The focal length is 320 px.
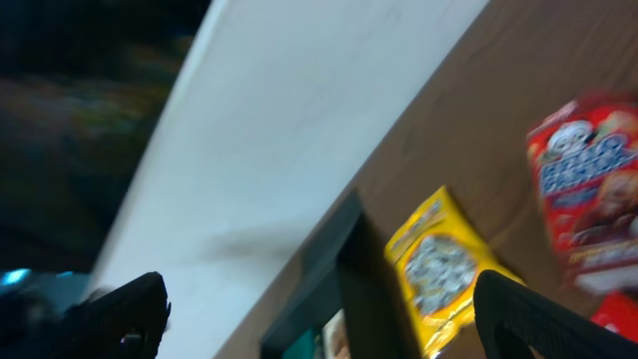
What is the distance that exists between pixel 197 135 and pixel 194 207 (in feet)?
0.52

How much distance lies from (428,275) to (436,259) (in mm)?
18

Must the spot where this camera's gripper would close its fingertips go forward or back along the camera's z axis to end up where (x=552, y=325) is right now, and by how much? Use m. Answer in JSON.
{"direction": "back", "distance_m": 0.030}

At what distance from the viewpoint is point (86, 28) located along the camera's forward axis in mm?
1351

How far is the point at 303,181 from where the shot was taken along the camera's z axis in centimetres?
64.5

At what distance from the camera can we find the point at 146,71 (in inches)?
59.23

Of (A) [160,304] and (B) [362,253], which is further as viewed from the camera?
(B) [362,253]

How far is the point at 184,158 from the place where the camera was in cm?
57.9

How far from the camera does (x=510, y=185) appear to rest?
32.2 centimetres

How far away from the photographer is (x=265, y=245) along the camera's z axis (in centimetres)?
71.5

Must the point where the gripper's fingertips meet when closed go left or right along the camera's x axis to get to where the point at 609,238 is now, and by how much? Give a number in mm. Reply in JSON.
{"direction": "right", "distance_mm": 180}

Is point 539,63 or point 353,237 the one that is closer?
point 539,63

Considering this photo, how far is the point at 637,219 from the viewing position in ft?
0.62

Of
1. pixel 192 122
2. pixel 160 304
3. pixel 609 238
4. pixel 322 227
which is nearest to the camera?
pixel 160 304

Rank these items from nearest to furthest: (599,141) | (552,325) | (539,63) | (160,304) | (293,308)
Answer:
(552,325)
(160,304)
(599,141)
(539,63)
(293,308)

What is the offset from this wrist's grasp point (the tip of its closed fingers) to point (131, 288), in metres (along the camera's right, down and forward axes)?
(-0.047, -0.007, -0.013)

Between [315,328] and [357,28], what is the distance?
45.6 cm

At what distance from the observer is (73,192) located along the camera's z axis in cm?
121.8

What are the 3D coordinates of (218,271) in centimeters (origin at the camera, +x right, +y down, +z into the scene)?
(-22.2, 21.3, 73.5)

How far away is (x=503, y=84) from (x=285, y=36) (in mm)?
318

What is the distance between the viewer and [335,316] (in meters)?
0.43

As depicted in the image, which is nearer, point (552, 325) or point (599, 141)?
point (552, 325)

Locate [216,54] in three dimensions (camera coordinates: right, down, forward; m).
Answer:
(-0.154, -0.192, 0.499)

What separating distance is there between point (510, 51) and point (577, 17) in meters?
0.07

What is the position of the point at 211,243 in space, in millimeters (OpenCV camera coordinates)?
(-222, 140, 689)

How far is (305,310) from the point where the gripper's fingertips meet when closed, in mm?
363

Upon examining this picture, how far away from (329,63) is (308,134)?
0.425ft
